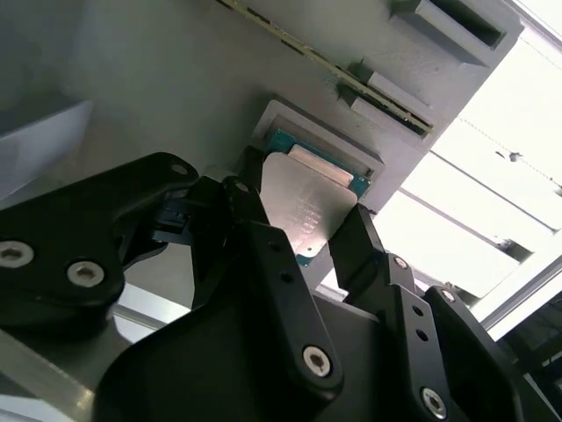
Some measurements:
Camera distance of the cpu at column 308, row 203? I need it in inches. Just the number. 5.6
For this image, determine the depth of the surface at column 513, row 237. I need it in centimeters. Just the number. 19.1
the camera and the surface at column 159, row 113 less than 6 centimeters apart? no
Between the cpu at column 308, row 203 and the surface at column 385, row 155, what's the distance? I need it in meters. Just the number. 0.046
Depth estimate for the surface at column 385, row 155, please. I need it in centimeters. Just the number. 15.9
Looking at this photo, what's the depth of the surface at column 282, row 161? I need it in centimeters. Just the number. 13.4
